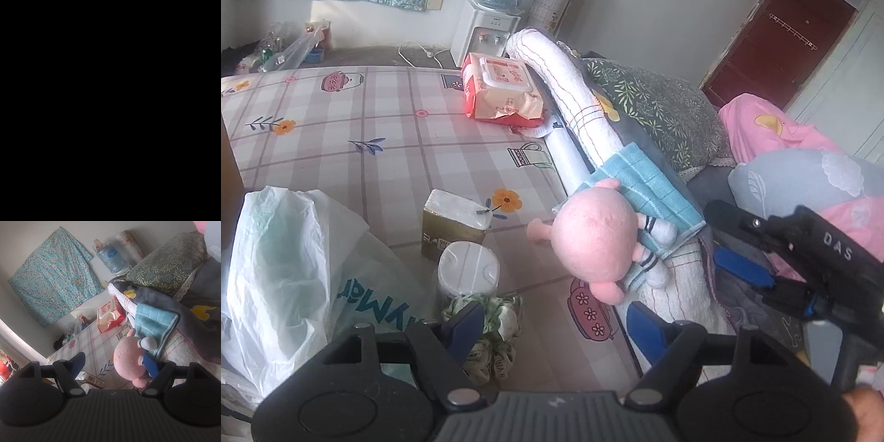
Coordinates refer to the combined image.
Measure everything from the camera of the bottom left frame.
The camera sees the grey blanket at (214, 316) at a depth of 0.20 meters.
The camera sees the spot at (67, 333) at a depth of 2.03 meters.
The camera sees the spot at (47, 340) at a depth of 2.03 meters.
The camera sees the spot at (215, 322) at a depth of 0.20 meters.
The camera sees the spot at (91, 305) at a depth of 2.06 meters.
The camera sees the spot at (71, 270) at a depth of 1.71 meters.
